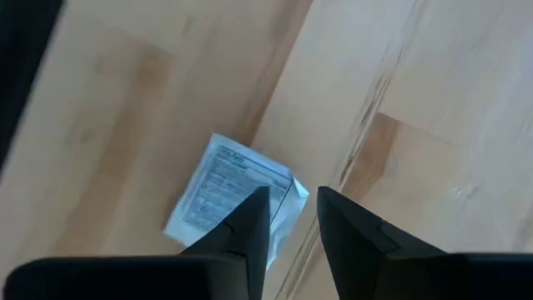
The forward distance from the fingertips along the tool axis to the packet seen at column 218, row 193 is 0.008 meters.
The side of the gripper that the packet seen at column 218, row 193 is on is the left.
